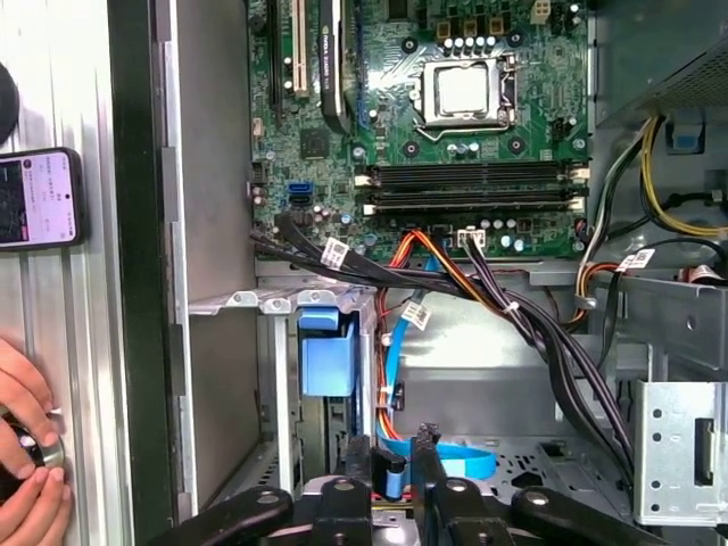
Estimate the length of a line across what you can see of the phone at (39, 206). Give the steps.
Actual size ≈ 7.9 cm
Opposite edges: (37, 150), (42, 247)
Size in pixels = sqrt((42 - 37)^2 + (247 - 150)^2) = 97 px
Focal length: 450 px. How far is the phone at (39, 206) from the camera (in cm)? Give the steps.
Depth = focal length * actual size / size in pixels = 450 * 7.9 / 97 = 36.6 cm
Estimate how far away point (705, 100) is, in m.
0.268
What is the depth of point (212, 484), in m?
0.254
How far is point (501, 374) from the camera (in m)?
0.348
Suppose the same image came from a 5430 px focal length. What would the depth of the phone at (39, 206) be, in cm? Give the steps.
Depth = focal length * actual size / size in pixels = 5430 * 7.9 / 97 = 442.2 cm
